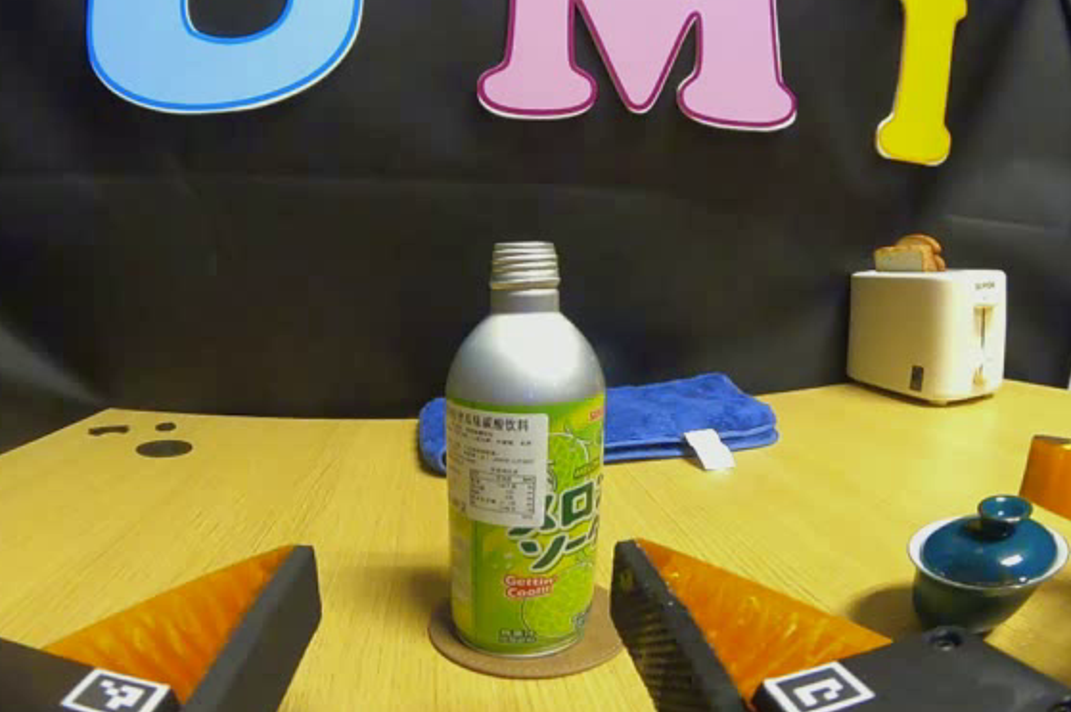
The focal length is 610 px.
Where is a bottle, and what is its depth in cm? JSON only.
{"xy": [525, 381], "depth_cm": 20.3}
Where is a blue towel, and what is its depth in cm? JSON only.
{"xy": [654, 410], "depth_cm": 56.2}
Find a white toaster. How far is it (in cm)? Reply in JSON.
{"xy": [926, 343], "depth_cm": 53.6}
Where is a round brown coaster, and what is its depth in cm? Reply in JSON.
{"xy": [602, 645], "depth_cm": 22.2}
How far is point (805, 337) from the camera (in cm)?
64.8
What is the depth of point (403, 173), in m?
0.551
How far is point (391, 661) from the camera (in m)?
0.222
